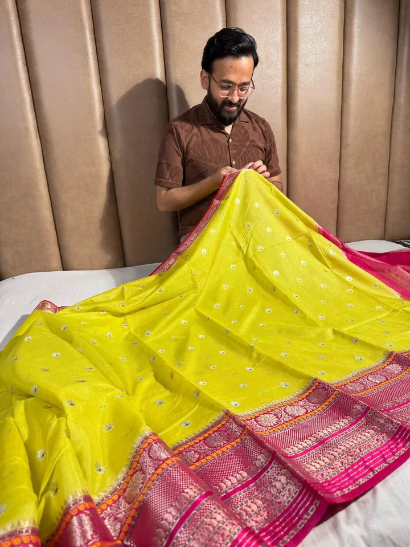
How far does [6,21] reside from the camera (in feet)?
4.71

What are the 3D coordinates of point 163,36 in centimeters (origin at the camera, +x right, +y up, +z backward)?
(-16, 92, -158)

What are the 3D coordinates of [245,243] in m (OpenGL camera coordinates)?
(0.13, 0.10, -1.28)

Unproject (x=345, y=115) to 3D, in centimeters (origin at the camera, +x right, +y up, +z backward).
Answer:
(63, 71, -182)

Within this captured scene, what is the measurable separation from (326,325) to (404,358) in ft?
0.71

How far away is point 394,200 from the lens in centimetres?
198

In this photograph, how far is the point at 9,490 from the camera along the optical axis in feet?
1.71

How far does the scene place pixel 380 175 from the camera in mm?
1933

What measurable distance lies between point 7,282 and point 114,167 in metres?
0.61

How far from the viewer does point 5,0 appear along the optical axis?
4.65 feet

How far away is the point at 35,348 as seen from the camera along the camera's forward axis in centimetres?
86

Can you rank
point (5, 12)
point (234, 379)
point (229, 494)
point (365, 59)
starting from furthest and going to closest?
point (365, 59) > point (5, 12) > point (234, 379) > point (229, 494)

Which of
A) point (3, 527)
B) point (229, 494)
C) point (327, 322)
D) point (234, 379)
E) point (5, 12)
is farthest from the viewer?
point (5, 12)

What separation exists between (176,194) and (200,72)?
50 centimetres

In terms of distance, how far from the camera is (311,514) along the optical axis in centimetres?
54

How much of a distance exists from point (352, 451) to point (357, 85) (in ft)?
5.45

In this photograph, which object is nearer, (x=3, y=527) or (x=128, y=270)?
(x=3, y=527)

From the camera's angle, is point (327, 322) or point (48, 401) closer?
point (48, 401)

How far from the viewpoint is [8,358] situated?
0.86 m

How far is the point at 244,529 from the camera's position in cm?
51

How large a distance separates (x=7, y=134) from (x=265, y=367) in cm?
130

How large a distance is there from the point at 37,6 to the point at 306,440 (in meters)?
1.65

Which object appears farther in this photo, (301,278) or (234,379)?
(301,278)
